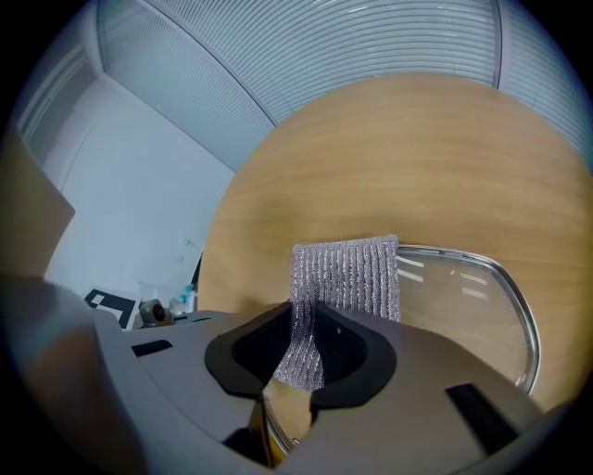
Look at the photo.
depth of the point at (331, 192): 187mm
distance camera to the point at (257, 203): 269mm
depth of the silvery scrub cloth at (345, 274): 107mm
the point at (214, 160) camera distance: 1317mm
